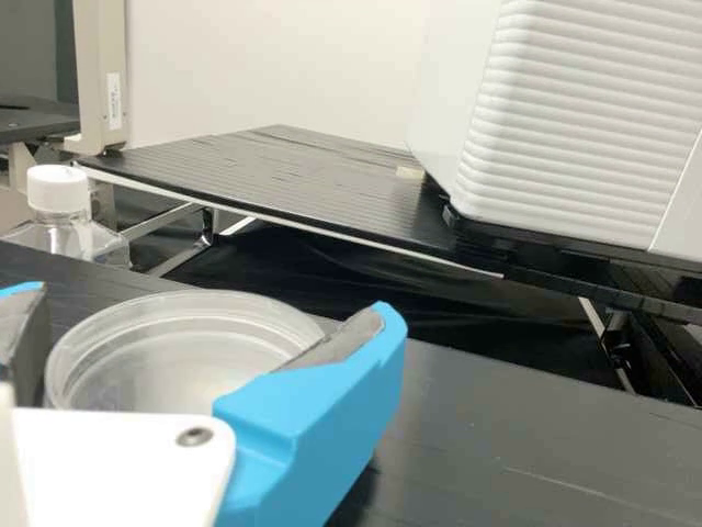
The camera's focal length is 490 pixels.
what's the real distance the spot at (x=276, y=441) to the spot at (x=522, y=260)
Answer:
About 0.318 m apart.
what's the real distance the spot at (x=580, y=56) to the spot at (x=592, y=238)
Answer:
About 0.102 m apart.
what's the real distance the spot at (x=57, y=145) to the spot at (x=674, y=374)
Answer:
About 0.531 m apart.
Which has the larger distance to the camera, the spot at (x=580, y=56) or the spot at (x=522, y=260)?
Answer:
Probably the spot at (x=522, y=260).
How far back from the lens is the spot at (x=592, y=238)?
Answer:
Maybe 0.295 m.
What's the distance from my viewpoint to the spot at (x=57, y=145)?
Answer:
It's about 0.395 m away.
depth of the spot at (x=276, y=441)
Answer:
The camera is 0.070 m from the spot at (x=276, y=441).
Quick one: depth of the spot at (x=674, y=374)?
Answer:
0.407 m, roughly.
